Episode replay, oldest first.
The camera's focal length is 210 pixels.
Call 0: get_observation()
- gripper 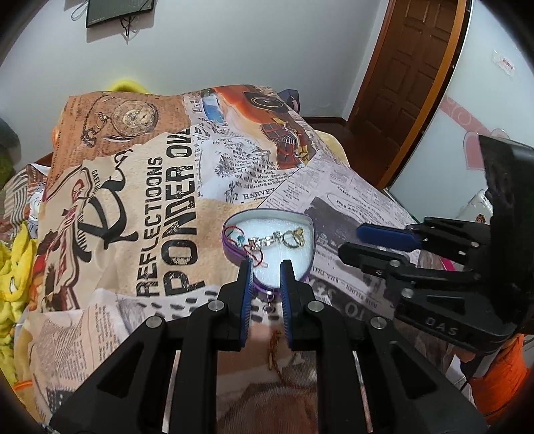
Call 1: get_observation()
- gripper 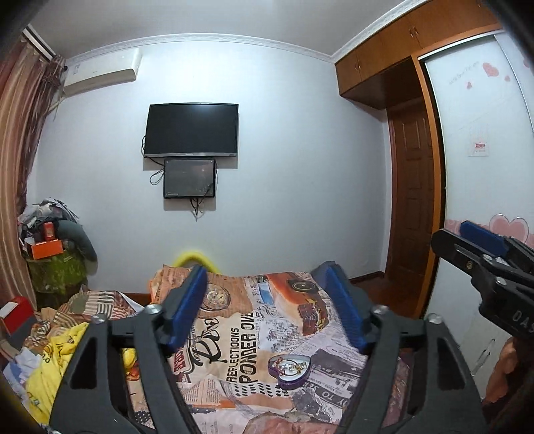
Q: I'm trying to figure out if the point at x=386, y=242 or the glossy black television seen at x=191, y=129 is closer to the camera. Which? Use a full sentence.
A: From the camera's viewpoint, the closer of the point at x=386, y=242 and the glossy black television seen at x=191, y=129 is the glossy black television seen at x=191, y=129.
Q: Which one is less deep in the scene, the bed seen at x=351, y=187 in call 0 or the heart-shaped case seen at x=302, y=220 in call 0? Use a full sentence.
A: In the comparison between the bed seen at x=351, y=187 in call 0 and the heart-shaped case seen at x=302, y=220 in call 0, the closer to the camera is the heart-shaped case.
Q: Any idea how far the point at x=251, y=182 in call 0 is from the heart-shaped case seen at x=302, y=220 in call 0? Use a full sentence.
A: The vector from the point at x=251, y=182 in call 0 to the heart-shaped case seen at x=302, y=220 in call 0 has a length of 4.5 inches.
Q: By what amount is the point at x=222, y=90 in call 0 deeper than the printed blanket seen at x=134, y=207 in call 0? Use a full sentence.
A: The depth offset of the point at x=222, y=90 in call 0 relative to the printed blanket seen at x=134, y=207 in call 0 is 16.1 inches.
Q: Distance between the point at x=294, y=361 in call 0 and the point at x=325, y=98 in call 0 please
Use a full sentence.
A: Going straight from the point at x=294, y=361 in call 0 to the point at x=325, y=98 in call 0 covers 82.4 inches.
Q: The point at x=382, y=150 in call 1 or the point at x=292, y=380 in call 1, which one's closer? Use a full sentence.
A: The nearer to the camera, of the point at x=292, y=380 in call 1 and the point at x=382, y=150 in call 1, is the point at x=292, y=380 in call 1.
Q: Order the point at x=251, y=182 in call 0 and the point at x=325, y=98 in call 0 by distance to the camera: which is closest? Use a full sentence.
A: In the comparison between the point at x=251, y=182 in call 0 and the point at x=325, y=98 in call 0, the closer to the camera is the point at x=251, y=182 in call 0.
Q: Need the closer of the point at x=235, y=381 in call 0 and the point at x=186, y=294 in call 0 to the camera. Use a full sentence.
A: Of the point at x=235, y=381 in call 0 and the point at x=186, y=294 in call 0, the lower depth value goes to the point at x=235, y=381 in call 0.
